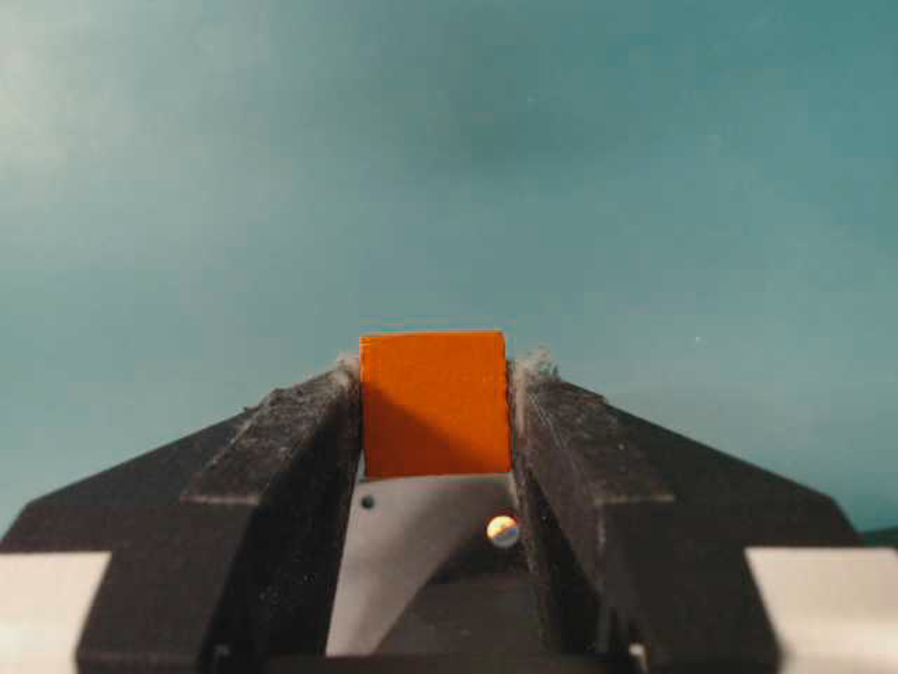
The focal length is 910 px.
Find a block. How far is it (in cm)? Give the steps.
Location: (435, 386)
Edge pixels: (362, 407), (506, 400)
Apparent span = √((506 - 362)² + (407 - 400)²) = 144 px
Real span ≈ 2.5 cm
Distance from the camera = focal length · real span / apparent span = 910 · 2.5 / 144 = 15.8 cm
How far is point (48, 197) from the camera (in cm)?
34.0
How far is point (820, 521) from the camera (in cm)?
8.9
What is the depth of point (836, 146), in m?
0.32
